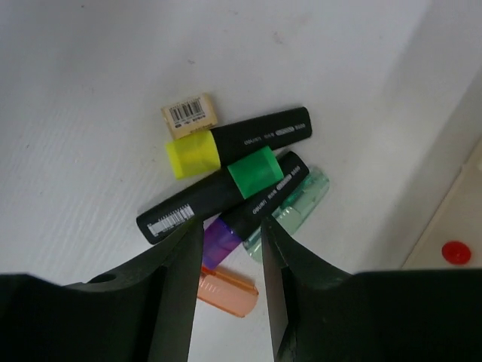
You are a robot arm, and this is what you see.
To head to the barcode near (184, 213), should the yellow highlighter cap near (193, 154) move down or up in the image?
down
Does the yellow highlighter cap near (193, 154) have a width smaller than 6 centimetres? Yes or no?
yes
